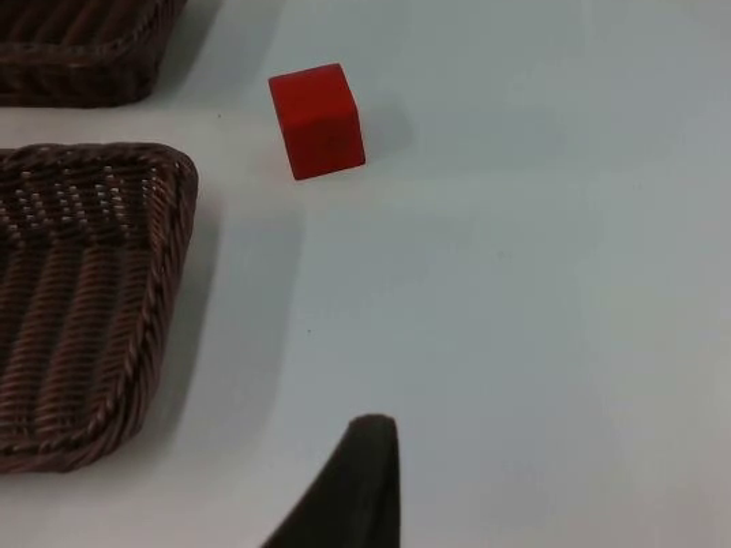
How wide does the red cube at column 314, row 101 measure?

0.048 meters

